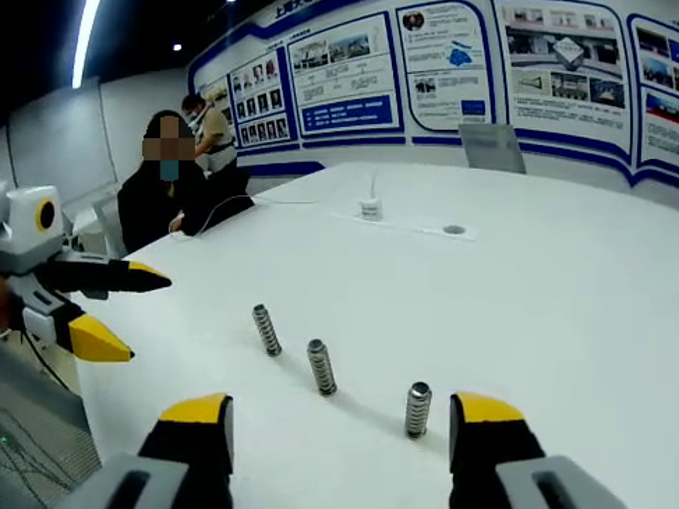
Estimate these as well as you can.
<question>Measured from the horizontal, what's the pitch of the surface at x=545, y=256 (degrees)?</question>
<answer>0 deg</answer>
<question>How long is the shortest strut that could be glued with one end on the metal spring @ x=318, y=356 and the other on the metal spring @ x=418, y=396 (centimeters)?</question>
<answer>7.2 cm</answer>
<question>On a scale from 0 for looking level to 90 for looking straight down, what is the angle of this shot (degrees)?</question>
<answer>26 deg</answer>
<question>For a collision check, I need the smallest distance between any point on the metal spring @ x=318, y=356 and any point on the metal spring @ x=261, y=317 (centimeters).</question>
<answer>6.8 cm</answer>
